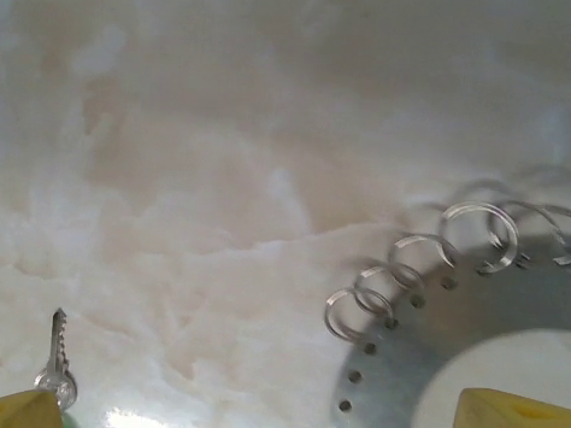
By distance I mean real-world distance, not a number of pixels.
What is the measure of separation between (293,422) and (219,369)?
0.03 metres

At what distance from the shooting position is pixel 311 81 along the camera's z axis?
0.537 feet

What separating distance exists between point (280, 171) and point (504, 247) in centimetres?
7.8

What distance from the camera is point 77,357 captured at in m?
0.19

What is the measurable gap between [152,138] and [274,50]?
0.05m

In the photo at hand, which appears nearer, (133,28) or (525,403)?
(525,403)

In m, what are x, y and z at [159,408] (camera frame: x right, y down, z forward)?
(-0.050, 0.077, 0.181)

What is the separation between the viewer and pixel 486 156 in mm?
156

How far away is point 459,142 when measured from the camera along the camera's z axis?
0.515 ft

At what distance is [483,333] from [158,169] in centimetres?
12.7

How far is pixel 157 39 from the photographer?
172mm

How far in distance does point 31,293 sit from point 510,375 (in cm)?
18.2

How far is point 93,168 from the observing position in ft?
0.59

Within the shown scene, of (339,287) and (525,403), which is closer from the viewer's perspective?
(525,403)

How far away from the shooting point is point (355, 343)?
16.6cm

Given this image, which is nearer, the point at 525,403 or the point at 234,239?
the point at 525,403

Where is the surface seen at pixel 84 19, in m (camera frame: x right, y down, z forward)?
(-0.076, -0.073, 0.177)

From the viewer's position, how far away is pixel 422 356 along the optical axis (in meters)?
0.16

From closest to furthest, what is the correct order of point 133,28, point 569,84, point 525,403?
point 525,403 < point 569,84 < point 133,28

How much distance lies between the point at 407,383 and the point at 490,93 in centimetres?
10.0

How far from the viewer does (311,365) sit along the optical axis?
0.17 metres

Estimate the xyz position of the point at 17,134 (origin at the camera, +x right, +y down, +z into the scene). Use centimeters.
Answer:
(-10.8, -3.2, 18.4)

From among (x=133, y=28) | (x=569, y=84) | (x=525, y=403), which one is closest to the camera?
(x=525, y=403)
